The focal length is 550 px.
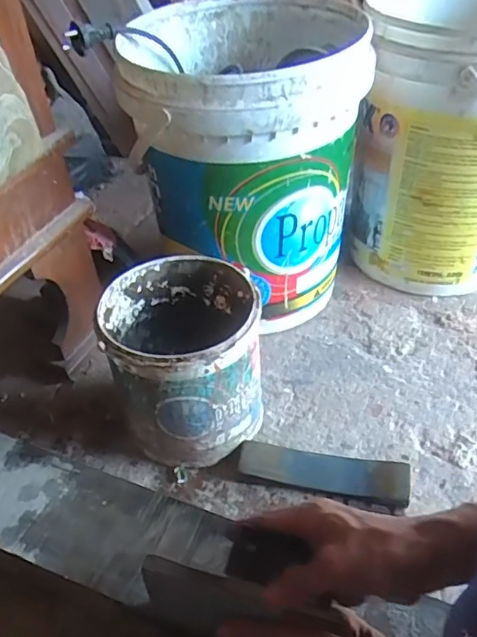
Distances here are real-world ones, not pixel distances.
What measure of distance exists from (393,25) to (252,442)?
0.523 metres

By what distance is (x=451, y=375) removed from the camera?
2.523 feet

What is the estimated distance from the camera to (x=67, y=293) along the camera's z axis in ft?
2.508

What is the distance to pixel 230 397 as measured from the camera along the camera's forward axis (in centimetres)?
60.1

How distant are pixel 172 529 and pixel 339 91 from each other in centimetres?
50.3

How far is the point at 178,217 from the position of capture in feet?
2.369

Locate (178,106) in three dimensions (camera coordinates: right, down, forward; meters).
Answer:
(-0.064, -0.217, 0.613)

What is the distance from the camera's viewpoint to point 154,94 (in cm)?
62.9

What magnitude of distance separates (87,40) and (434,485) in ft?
2.152

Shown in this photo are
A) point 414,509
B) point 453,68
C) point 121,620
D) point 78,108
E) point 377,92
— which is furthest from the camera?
point 78,108

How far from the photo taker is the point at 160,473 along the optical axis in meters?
0.655

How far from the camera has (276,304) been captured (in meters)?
0.807

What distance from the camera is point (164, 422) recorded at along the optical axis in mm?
604

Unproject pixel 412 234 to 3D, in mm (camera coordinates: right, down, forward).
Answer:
(254, -116, 827)

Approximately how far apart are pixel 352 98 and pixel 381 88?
0.105m

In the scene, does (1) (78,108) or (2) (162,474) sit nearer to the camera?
(2) (162,474)

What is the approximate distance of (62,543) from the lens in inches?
20.76

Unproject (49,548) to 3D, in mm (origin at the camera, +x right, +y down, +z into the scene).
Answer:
(-191, 232, 524)

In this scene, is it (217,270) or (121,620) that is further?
(217,270)

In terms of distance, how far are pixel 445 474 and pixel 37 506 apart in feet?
1.548

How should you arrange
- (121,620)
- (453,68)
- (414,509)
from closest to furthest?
(121,620) < (414,509) < (453,68)

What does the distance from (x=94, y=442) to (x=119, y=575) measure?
0.221m

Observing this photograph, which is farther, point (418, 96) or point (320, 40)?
point (320, 40)
